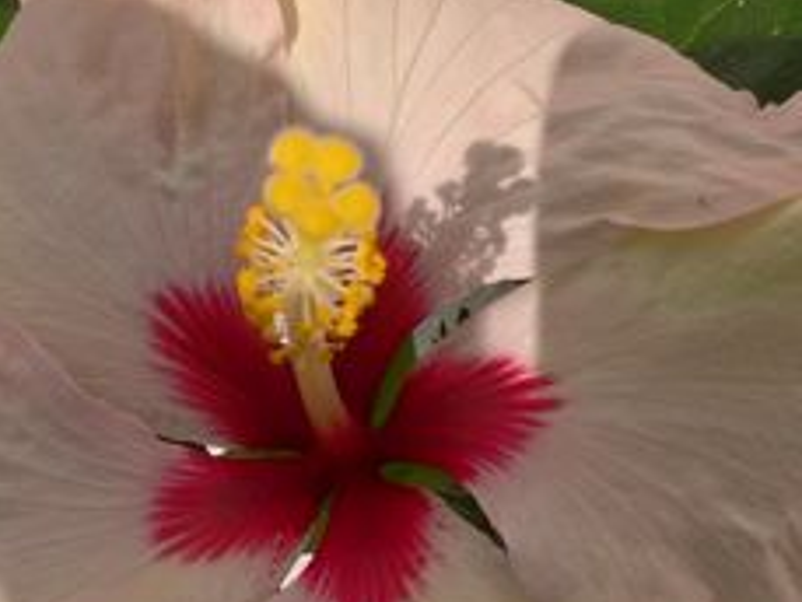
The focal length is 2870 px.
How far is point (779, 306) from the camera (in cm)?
34.9
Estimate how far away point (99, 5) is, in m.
0.373
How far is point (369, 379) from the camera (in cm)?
41.1
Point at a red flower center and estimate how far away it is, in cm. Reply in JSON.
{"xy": [341, 467], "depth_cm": 40.3}
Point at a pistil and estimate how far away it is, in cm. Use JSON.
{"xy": [313, 264], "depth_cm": 37.6}
